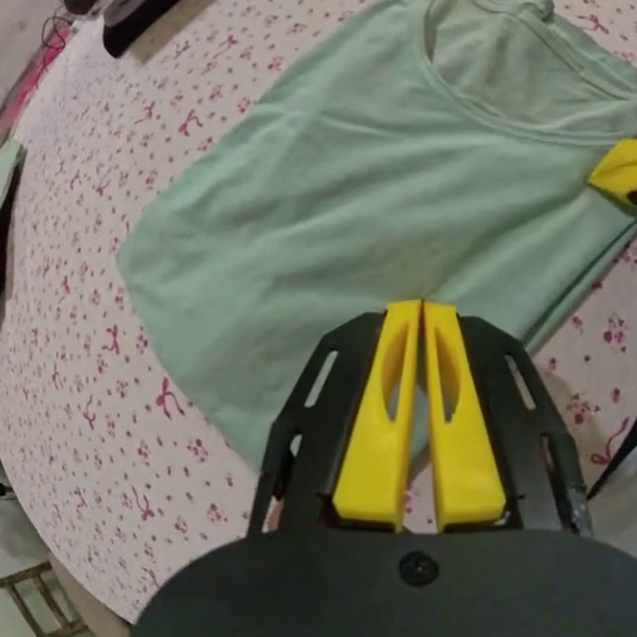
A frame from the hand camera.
Give me the depth of the spot at pixel 461,111. (in centimetres) Answer in a sentence. -> Judging by eye, the spot at pixel 461,111 is 17.9 centimetres from the camera.
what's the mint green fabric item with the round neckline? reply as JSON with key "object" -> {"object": "shirt"}
How far is the spot at pixel 587,314 away from the cyan short sleeve shirt located at 395,181? (in centimetres) Answer in a sentence. -> Between the spot at pixel 587,314 and the cyan short sleeve shirt located at 395,181, the distance is 14.4 centimetres.
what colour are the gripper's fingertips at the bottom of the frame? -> yellow
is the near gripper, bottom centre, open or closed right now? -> closed
